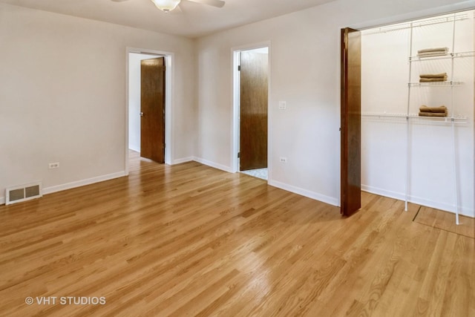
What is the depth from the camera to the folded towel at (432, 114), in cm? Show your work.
Edge pixels: (418, 114), (446, 115)
Physical size across the view ≈ 33.4 cm
Apparent size = sqrt((446 - 418)^2 + (115 - 114)^2) = 28 px
Focal length ≈ 270 px
Distance from the camera = focal length * physical size / apparent size = 270 * 33.4 / 28 = 322.1 cm
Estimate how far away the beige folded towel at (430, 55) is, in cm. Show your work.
Edge pixels: (417, 55), (448, 53)
Physical size across the view ≈ 35.7 cm
Apparent size = sqrt((448 - 417)^2 + (55 - 53)^2) = 31 px
Distance from the camera = focal length * physical size / apparent size = 270 * 35.7 / 31 = 310.9 cm
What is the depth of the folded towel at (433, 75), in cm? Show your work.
Edge pixels: (419, 76), (446, 75)
Physical size across the view ≈ 31.6 cm
Apparent size = sqrt((446 - 419)^2 + (76 - 75)^2) = 27 px
Distance from the camera = focal length * physical size / apparent size = 270 * 31.6 / 27 = 316.0 cm
